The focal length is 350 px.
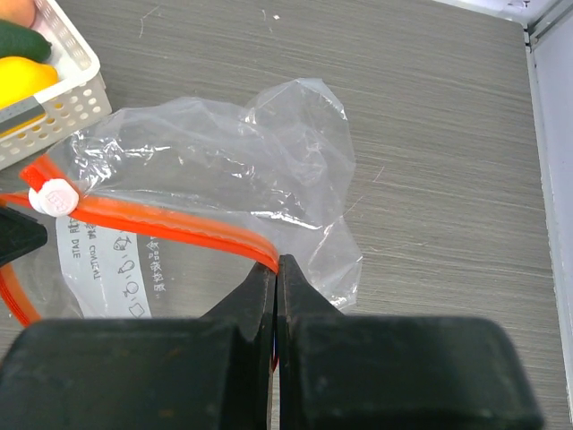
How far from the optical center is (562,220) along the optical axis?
46.6 cm

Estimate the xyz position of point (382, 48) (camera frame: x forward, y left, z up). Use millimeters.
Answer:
(497, -144, 242)

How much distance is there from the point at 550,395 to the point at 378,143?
1.143 feet

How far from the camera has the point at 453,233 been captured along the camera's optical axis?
1.411 feet

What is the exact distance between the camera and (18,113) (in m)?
0.296

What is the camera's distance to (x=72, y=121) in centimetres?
35.8

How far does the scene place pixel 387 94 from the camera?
475mm

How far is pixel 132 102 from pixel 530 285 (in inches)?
20.75

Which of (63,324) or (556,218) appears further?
(556,218)

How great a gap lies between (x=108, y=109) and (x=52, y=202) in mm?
348

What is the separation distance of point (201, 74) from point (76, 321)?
0.448m

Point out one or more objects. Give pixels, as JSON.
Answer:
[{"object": "white panel", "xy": [116, 274]}, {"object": "zipper", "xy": [170, 223]}, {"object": "zip-top bag", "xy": [269, 153]}]

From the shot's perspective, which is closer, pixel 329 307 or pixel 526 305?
pixel 329 307

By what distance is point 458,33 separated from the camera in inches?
20.98

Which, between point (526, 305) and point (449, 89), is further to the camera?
point (449, 89)

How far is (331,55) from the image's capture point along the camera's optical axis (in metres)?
0.478

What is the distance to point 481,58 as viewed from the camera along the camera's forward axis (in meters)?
0.526

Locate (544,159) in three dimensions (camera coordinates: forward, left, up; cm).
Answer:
(49.3, -37.3, 8.4)
